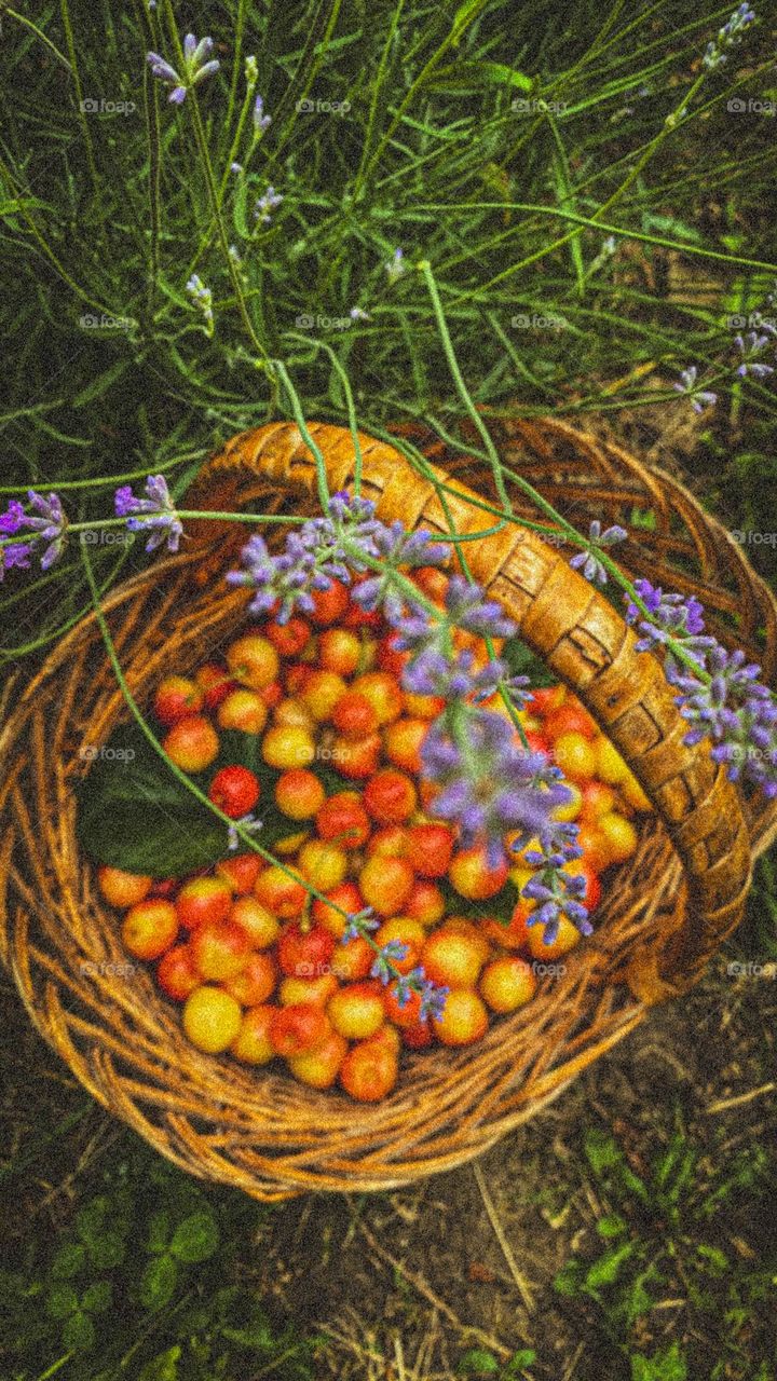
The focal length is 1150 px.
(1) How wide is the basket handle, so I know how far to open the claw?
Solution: The width across the basket handle works out to 1.2 in.
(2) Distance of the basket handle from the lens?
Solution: The camera sees the basket handle at a depth of 15.7 in.
